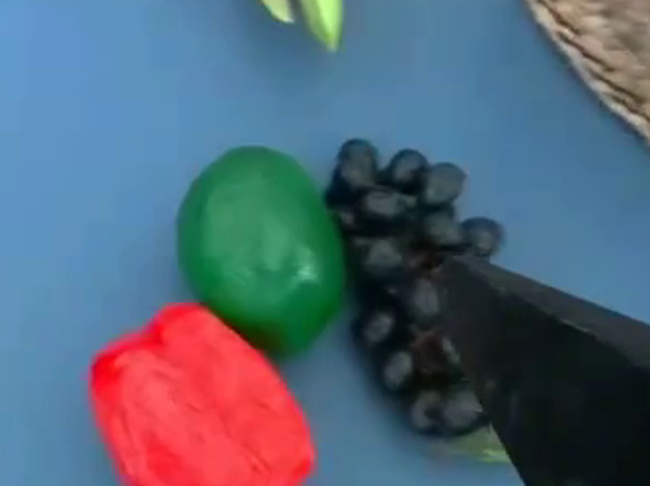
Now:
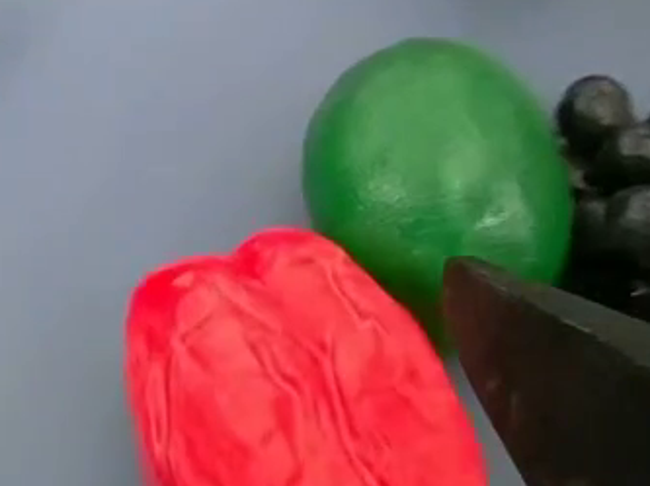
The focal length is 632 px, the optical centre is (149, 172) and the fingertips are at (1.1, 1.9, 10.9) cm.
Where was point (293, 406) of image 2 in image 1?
[202, 426]
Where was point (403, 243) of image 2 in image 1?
[249, 301]
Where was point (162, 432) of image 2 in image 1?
[129, 458]
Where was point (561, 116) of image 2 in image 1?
[335, 176]
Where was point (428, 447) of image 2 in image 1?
[280, 429]
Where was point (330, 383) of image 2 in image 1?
[219, 406]
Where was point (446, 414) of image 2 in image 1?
[286, 407]
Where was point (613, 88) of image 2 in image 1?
[365, 151]
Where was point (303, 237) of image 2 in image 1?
[188, 309]
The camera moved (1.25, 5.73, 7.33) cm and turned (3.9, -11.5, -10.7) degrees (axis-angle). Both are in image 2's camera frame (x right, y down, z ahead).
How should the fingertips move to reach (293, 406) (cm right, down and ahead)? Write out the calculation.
Same point in image 1: (202, 426)
Lens distortion: small
Without the rotation = (202, 426) rotated by (-3.9, 11.5, 10.7) degrees = (280, 504)
Shift in y = 504 - 406 = 98 px
Pixels from centre = 504 - 172 = 332 px
Depth = (focal length * move down - pixels from centre * move ahead) / shift = (632 * 5.73 - 332 * 7.33) / 98 = (3621.36 - 2433.56) / 98 = 1187.8 / 98 = 12.1 cm
Right of the camera = (x - centre x) * depth / focal length = (293 - 149) * 12.1 / 632 = 2.8 cm
Down from the camera = (y - centre y) * depth / focal length = (406 - 172) * 12.1 / 632 = 4.5 cm
From the fingertips = (right, down, depth) - fingertips = (2.8, 4.5, 12.1) - (1.1, 1.9, 10.9) = (1.7, 2.6, 1.2) cm
Would closing now pinch that exact spot? no
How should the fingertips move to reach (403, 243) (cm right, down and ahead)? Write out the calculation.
Same point in image 1: (249, 301)
Lens distortion: small
Without the rotation = (249, 301) rotated by (-3.9, 11.5, 10.7) degrees = (355, 384)
Shift in y = 384 - 243 = 141 px
Pixels from centre = 384 - 172 = 212 px
Depth = (focal length * move down - pixels from centre * move ahead) / shift = (632 * 5.73 - 212 * 7.33) / 141 = (3621.36 - 1553.96) / 141 = 2067.4 / 141 = 14.7 cm
Right of the camera = (x - centre x) * depth / focal length = (403 - 149) * 14.7 / 632 = 5.9 cm
Down from the camera = (y - centre y) * depth / focal length = (243 - 172) * 14.7 / 632 = 1.7 cm
From the fingertips = (right, down, depth) - fingertips = (5.9, 1.7, 14.7) - (1.1, 1.9, 10.9) = (4.8, -0.2, 3.8) cm
Would closing now pinch that exact spot? no
